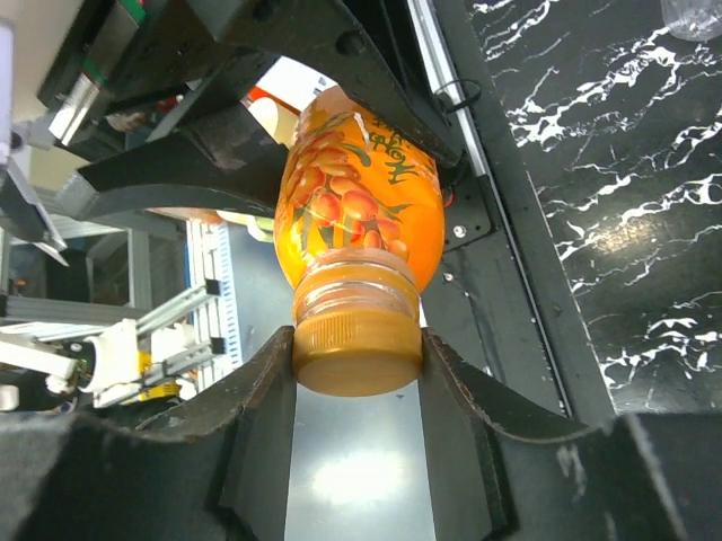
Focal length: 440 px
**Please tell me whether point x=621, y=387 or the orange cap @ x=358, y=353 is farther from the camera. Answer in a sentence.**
Given point x=621, y=387 and the orange cap @ x=358, y=353, the farther one from the lens is point x=621, y=387.

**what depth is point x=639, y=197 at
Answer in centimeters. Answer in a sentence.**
Along the camera's viewing axis, point x=639, y=197 is 41.3 cm out.

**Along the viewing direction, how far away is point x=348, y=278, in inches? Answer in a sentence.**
The z-distance from the camera to point x=348, y=278 is 5.2 in.

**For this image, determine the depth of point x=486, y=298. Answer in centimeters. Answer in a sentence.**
From where the picture was taken, point x=486, y=298 is about 48.7 cm away.

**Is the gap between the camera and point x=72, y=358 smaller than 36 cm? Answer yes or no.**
no

